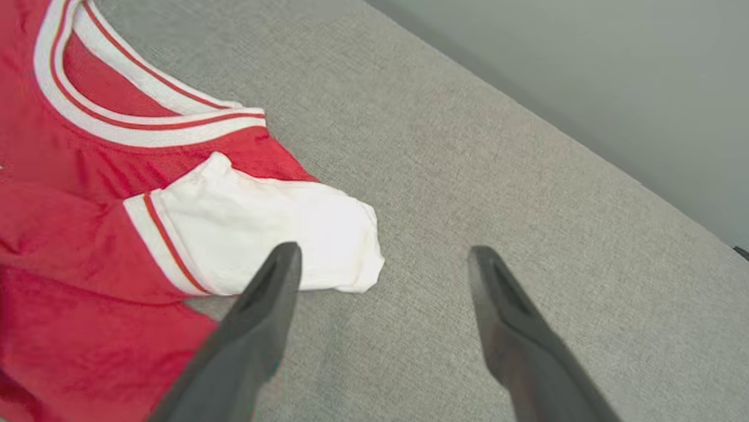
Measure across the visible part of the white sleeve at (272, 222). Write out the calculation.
Actual span ≈ 13.5 cm
Endpoints: (133, 225), (376, 220)
Apparent span = sqrt((376 - 133)^2 + (225 - 220)^2) = 243 px
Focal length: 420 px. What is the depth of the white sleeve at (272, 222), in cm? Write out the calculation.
Depth = focal length * actual span / apparent span = 420 * 13.5 / 243 = 23.3 cm
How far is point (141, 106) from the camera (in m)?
0.269
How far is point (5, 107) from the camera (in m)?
0.248
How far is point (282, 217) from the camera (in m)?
0.245
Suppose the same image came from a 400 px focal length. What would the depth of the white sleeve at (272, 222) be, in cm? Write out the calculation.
Depth = focal length * actual span / apparent span = 400 * 13.5 / 243 = 22.2 cm
